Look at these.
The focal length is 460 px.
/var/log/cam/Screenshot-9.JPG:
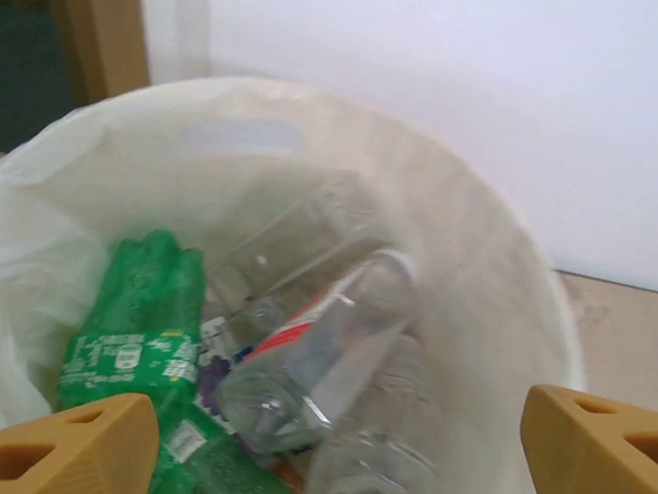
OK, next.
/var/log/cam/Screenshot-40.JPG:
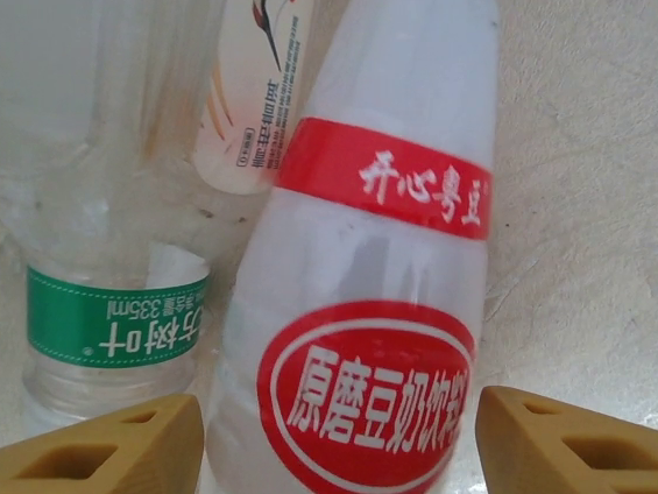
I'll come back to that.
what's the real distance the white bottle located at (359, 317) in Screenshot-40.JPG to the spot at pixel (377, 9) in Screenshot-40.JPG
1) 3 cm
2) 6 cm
2
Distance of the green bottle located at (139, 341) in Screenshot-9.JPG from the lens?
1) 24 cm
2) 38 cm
1
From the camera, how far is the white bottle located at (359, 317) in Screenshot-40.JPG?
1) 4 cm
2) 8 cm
2
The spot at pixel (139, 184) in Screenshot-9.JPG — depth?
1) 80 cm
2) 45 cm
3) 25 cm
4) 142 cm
3
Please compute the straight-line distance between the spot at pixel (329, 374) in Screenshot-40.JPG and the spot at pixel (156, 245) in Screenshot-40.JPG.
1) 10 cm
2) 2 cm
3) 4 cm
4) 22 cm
3
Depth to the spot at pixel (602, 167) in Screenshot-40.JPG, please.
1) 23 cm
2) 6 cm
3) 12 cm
3
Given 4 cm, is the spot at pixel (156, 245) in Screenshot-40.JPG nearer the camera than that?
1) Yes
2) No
2
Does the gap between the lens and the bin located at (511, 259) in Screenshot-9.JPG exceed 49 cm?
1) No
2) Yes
1
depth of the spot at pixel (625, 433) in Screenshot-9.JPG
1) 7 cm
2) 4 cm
1
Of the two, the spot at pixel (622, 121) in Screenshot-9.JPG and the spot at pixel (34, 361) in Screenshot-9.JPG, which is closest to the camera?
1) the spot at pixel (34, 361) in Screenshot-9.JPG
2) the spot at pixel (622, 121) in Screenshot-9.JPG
1
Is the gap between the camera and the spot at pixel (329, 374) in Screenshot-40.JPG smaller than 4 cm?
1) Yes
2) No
2
